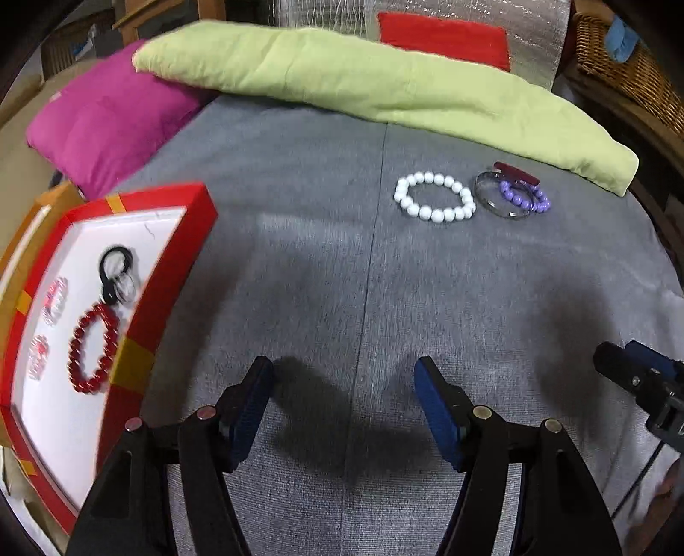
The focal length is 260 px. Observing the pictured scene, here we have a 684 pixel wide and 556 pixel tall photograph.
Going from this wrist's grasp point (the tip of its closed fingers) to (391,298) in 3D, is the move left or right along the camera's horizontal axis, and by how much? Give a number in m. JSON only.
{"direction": "right", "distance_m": 0.028}

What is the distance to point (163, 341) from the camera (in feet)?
0.412

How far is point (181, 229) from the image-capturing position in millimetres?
134

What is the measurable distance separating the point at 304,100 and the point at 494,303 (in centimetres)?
32.4

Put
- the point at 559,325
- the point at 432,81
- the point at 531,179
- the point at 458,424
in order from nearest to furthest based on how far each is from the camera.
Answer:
the point at 458,424 < the point at 559,325 < the point at 531,179 < the point at 432,81

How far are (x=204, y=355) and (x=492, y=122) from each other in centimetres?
40.7

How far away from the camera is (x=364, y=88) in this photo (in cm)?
24.5

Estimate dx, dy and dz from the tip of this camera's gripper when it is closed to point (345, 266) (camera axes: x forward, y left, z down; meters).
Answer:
(0.026, -0.003, -0.051)

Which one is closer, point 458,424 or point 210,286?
point 458,424

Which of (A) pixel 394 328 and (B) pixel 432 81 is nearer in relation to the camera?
(A) pixel 394 328

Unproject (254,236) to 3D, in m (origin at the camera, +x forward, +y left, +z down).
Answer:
(0.170, 0.059, -0.039)

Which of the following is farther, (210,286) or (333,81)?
(333,81)

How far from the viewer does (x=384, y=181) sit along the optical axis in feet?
0.672

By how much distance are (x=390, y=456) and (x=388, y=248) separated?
0.121 metres

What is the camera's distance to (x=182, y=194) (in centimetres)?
15.8

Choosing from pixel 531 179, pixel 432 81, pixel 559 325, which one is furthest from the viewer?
pixel 432 81

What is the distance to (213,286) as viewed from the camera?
0.483 ft

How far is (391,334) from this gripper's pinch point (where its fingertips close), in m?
0.029

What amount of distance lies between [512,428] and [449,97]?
35.4 centimetres

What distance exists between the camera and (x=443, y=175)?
0.213m

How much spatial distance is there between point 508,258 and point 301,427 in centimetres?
16.9

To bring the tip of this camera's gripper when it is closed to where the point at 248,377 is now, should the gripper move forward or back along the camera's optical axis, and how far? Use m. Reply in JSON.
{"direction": "back", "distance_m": 0.033}

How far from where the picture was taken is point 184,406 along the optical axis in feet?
0.353

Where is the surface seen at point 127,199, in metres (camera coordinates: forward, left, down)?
(0.164, 0.189, -0.083)

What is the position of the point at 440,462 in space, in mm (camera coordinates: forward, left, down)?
(96, -45, 77)

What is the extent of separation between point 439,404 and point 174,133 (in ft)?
1.485

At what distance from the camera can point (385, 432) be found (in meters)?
0.105
